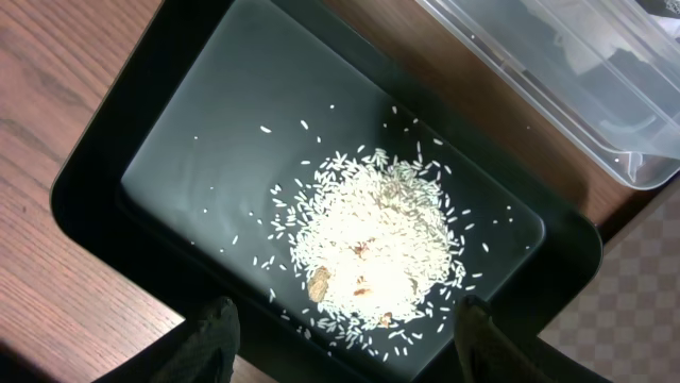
Q1. Check: the shallow black tray seen at <96, 192> nearer than 17 inches to camera?
A1. yes

Q2. What distance is the table seen at <65, 65> from the camera at?
A2. 8.6 inches

Q3. Is the surface at <163, 332> nearer to the camera than the surface at <241, 45>, or the other way round?
A3. the surface at <241, 45>

Q4. depth from camera for the surface at <609, 63>
A4. 7.3 inches

Q5. Depth to the surface at <404, 125>, please.
A5. 8.4 inches

